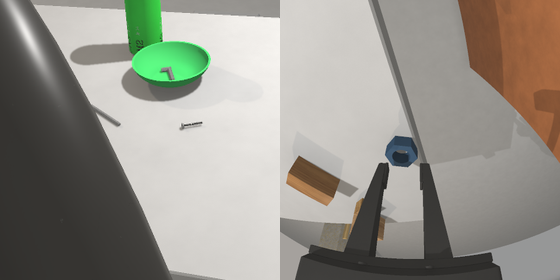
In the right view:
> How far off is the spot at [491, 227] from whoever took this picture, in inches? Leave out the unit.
90.0
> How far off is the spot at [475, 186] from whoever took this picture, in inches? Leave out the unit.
60.7
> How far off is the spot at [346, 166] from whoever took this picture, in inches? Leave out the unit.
6.9
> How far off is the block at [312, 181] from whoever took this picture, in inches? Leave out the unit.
6.4
